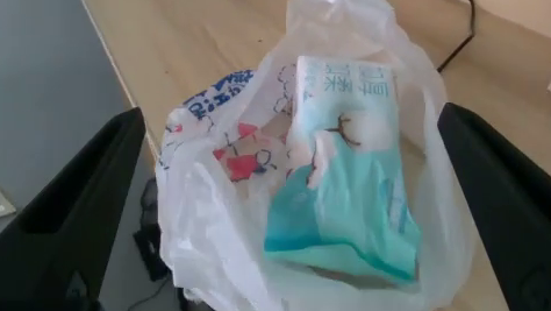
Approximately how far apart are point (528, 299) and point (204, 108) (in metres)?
0.34

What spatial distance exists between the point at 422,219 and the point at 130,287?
122.2cm

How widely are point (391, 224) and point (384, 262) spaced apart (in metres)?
0.02

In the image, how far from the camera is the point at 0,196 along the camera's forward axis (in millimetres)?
1468

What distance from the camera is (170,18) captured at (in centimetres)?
59.1

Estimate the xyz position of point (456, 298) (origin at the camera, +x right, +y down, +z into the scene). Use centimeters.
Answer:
(13.2, 10.4, 28.5)

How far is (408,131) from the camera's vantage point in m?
0.32

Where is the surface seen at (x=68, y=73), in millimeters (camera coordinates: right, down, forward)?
(-1163, -456, 2067)

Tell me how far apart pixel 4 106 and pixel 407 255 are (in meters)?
2.24

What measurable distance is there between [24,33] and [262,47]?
2551 millimetres

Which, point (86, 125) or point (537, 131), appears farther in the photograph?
point (86, 125)

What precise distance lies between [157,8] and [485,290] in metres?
0.59

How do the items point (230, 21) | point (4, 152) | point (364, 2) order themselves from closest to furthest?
1. point (364, 2)
2. point (230, 21)
3. point (4, 152)

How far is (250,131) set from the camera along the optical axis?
358 millimetres

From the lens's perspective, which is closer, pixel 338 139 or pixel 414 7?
pixel 338 139

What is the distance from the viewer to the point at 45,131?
176.0 centimetres

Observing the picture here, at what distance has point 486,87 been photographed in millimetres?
449

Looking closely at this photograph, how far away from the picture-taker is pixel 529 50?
0.49 metres

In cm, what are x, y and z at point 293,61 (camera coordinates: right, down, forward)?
(1.9, -10.2, 40.5)

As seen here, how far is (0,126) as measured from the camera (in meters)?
1.79

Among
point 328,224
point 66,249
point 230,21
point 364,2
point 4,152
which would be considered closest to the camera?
point 66,249

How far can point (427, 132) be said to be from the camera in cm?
30.4
